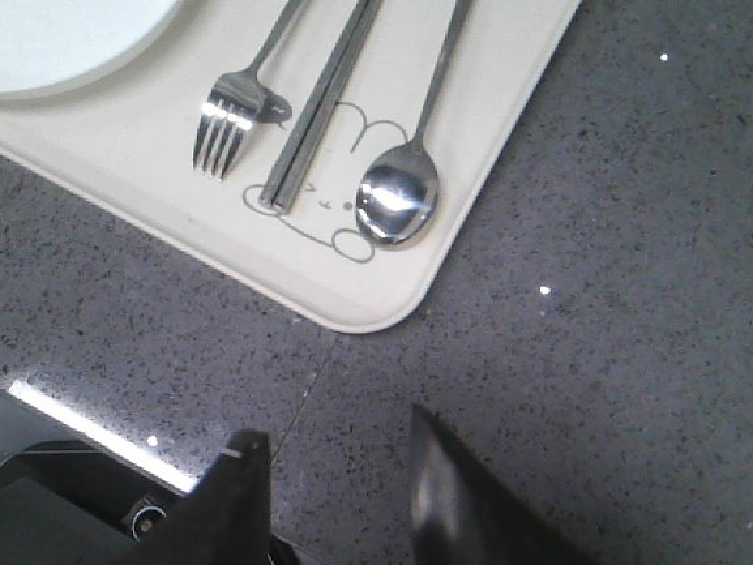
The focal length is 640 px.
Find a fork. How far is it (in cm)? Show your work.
Position in the image: (238, 97)
Edges: (230, 73), (268, 95)
Size in pixels = √((268 − 230)² + (95 − 73)²) = 44 px
True size ≈ 2.0 cm
Depth = focal length × true size / size in pixels = 640 × 2.0 / 44 = 29.1 cm
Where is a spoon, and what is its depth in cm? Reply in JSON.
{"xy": [397, 195], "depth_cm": 29.6}
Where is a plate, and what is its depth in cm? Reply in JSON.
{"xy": [9, 46], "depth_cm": 32.0}
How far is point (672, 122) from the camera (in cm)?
31.3
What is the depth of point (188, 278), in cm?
29.2
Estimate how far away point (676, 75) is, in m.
0.320
